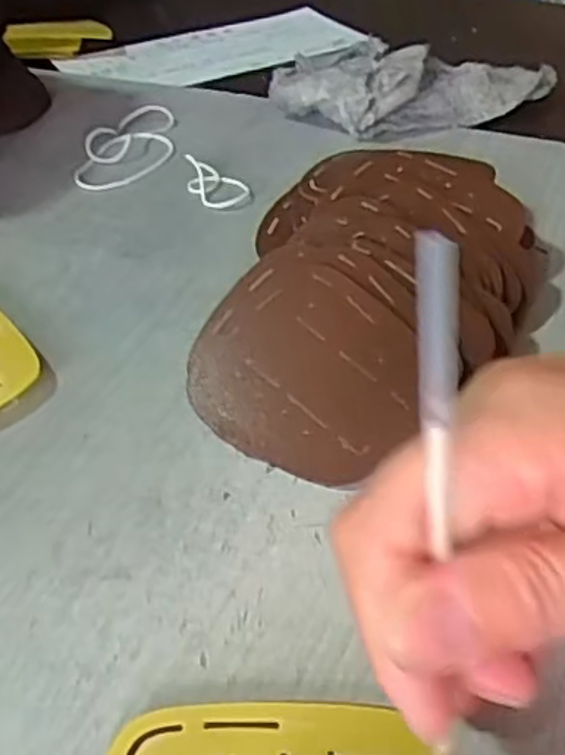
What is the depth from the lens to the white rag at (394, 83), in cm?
48.2
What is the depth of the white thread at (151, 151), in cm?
43.6
